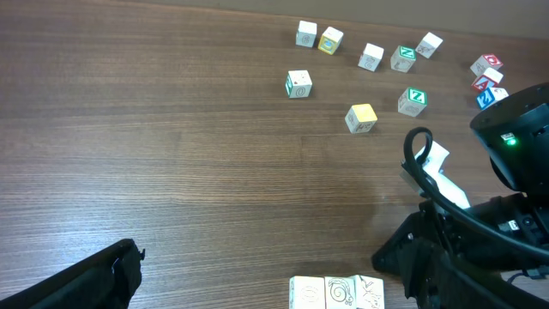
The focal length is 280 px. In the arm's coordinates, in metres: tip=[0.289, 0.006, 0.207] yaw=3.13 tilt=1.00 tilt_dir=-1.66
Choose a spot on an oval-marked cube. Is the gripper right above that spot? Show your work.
Oval-marked cube: at (413, 99)
Spot straight below the gripper: (246, 298)
Offset right in the picture ≈ 0.235 m
Offset up in the picture ≈ 0.272 m
Picture right, in the arm's axes = (cos(yaw), sin(yaw)) = (cos(3.13), sin(3.13)) = (-1.000, 0.012)
Picture up, in the arm's axes = (-sin(yaw), cos(yaw)) = (-0.012, -1.000)
Move = offset right × picture right + offset up × picture up = 0.235 × (-1.000, 0.012) + 0.272 × (-0.012, -1.000) = (-0.238, -0.269) m
Target = tip + move = (0.289, 0.006) + (-0.238, -0.269) = (0.051, -0.263) m
Length of the move = √((-0.238)² + (-0.269)²) = 0.359 m
Lined up (within 0.02 m)? 0.359 ≥ 0.02, so no
